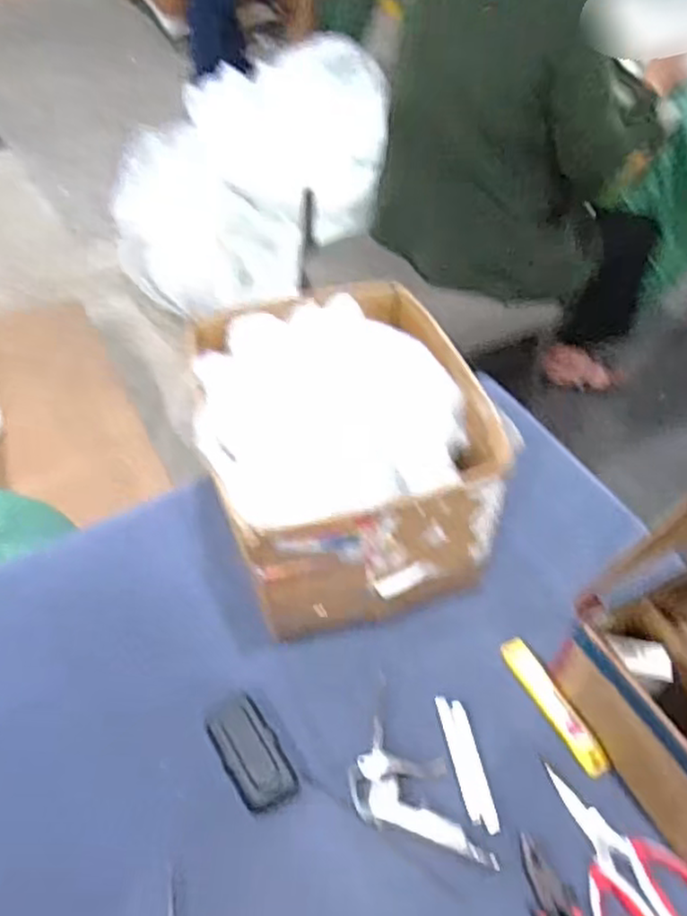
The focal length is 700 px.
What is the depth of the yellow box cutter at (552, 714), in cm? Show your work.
Opposite edges: (507, 641), (603, 774)
Actual span parallel to the image plane ≈ 15.9 cm
Span in the image = √((603 - 507)² + (774 - 641)²) = 164 px
Distance = focal length · actual span / span in the image = 700 · 15.9 / 164 = 67.9 cm
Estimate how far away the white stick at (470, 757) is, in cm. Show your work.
Opposite edges: (447, 699), (488, 834)
Actual span parallel to the image plane ≈ 12.9 cm
Span in the image = √((488 - 447)² + (834 - 699)²) = 141 px
Distance = focal length · actual span / span in the image = 700 · 12.9 / 141 = 64.0 cm
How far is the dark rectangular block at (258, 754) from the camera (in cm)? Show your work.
Opposite edges: (224, 701), (278, 808)
Actual span parallel to the image plane ≈ 11.1 cm
Span in the image = √((278 - 224)² + (808 - 701)²) = 120 px
Distance = focal length · actual span / span in the image = 700 · 11.1 / 120 = 64.8 cm
